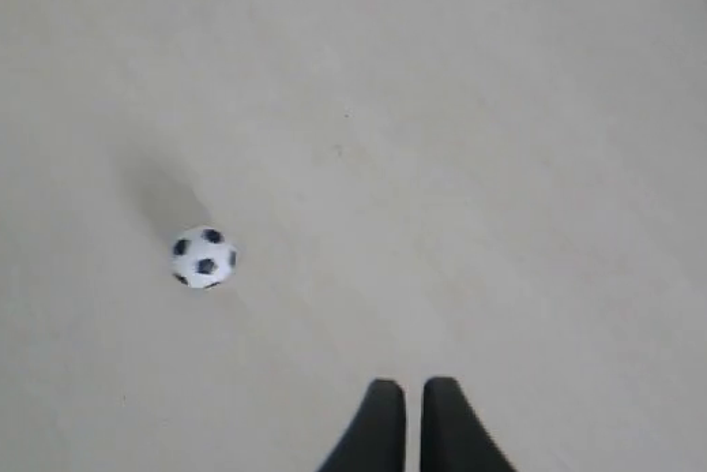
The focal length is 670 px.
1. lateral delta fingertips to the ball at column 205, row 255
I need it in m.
Best guess: 0.123 m left.
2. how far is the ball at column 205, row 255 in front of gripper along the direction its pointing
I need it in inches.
Roughly 10.7 in.
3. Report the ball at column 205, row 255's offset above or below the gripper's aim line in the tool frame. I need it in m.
The gripper should go 0.072 m down.
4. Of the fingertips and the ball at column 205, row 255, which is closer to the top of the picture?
The ball at column 205, row 255 is nearer the top of the picture than the fingertips.
